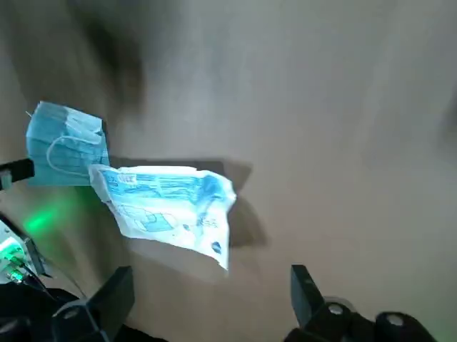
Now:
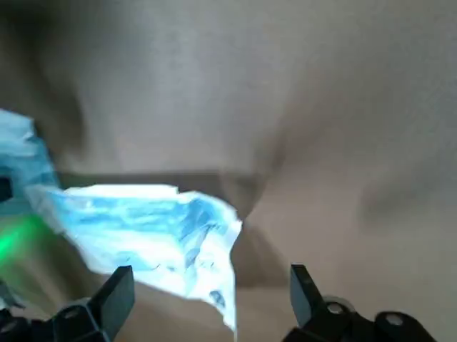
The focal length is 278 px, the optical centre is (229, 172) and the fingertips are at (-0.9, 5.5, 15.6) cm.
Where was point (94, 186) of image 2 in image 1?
[138, 166]
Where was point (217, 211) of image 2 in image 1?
[221, 184]
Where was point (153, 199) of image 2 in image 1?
[179, 174]
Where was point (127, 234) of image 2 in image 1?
[158, 201]
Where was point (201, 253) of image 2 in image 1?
[207, 215]
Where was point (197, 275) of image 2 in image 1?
[203, 231]
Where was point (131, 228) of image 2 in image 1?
[161, 196]
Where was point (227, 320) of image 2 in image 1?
[221, 264]
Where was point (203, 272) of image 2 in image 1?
[207, 228]
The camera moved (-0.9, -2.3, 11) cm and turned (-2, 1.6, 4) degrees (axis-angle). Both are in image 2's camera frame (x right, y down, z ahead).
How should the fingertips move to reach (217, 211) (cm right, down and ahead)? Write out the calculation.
Same point in image 1: (221, 184)
Lens distortion: small
Corrected for the turn = (221, 184) rotated by (2, -1.6, -4) degrees = (214, 175)
Disparity in y = 175 - 211 = -36 px
Pixels from centre = 175 - 172 = 3 px
Depth = (focal length * move down - pixels from centre * move ahead) / disparity = (278 * (-2.3) - 3 * 11) / (-36) = (-639.4 - 33) / (-36) = -672.4 / (-36) = 18.7 cm
Right of the camera = (x - centre x) * depth / focal length = (217 - 229) * 18.7 / 278 = -0.8 cm
Down from the camera = (y - centre y) * depth / focal length = (211 - 172) * 18.7 / 278 = 2.6 cm
From the fingertips = (right, down, depth) - fingertips = (-0.8, 2.6, 18.7) - (-0.9, 5.5, 15.6) = (0.1, -2.9, 3.1) cm
Would closing now pinch that exact spot? no
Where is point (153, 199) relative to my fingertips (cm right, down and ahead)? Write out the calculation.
Same point in image 1: (179, 174)
Lens distortion: small
Corrected for the turn = (179, 174) rotated by (2, -1.6, -4) degrees = (171, 168)
Disparity in y = 168 - 199 = -31 px
Pixels from centre = 168 - 172 = -4 px
Depth = (focal length * move down - pixels from centre * move ahead) / disparity = (278 * (-2.3) - (-4) * 11) / (-31) = (-639.4 - (-44)) / (-31) = -595.4 / (-31) = 19.2 cm
Right of the camera = (x - centre x) * depth / focal length = (153 - 229) * 19.2 / 278 = -5.2 cm
Down from the camera = (y - centre y) * depth / focal length = (199 - 172) * 19.2 / 278 = 1.9 cm
From the fingertips = (right, down, depth) - fingertips = (-5.2, 1.9, 19.2) - (-0.9, 5.5, 15.6) = (-4.3, -3.6, 3.6) cm
Would closing now pinch that exact spot? no
